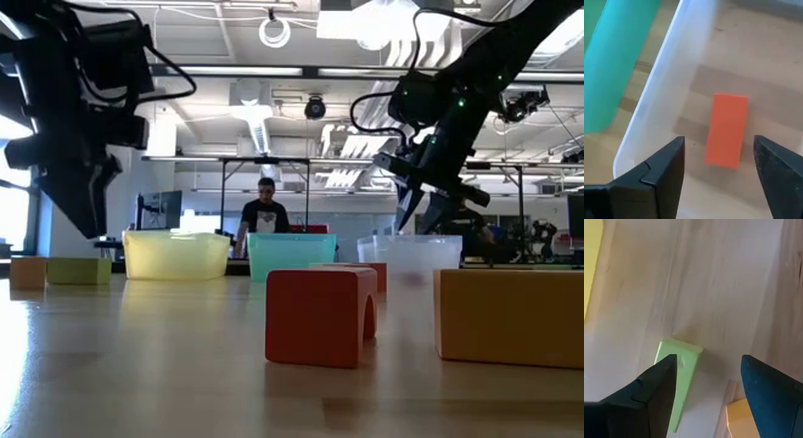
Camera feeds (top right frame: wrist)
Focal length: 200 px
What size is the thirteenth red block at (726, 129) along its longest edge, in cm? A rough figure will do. 6 cm.
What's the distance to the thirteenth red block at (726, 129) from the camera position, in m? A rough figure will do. 0.17 m.
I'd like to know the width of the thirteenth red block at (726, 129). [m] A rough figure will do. 0.03 m.
